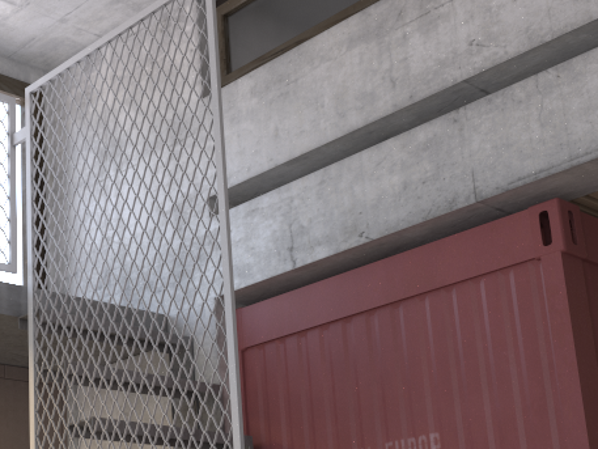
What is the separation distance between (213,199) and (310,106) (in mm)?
789

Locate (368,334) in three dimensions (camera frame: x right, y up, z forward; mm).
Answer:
(316, -510, 5325)

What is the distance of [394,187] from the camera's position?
17.2 feet

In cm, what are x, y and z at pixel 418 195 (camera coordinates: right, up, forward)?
(51, 12, 515)

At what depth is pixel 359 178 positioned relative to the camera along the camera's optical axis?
5407 millimetres

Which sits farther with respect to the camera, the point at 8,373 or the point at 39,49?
the point at 39,49

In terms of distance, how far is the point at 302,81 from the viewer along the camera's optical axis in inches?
228

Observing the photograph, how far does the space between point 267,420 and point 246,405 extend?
6.3 inches

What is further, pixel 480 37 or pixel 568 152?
pixel 480 37

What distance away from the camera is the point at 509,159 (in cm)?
487

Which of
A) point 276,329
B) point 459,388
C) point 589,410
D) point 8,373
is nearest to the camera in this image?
point 589,410

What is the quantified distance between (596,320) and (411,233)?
885mm

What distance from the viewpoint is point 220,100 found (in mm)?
4666

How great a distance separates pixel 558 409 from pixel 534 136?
110 cm

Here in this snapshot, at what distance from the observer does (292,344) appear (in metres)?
5.63

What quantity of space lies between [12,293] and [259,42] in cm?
192

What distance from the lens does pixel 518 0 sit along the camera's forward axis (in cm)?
501

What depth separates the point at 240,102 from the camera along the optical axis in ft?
20.0

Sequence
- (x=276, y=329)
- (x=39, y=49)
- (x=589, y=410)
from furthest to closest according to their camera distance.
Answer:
(x=39, y=49) → (x=276, y=329) → (x=589, y=410)

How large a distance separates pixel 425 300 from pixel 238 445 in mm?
1331

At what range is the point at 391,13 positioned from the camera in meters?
5.49

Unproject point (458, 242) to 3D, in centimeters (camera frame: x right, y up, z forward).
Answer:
(68, -9, 507)

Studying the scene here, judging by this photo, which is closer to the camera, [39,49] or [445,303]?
[445,303]
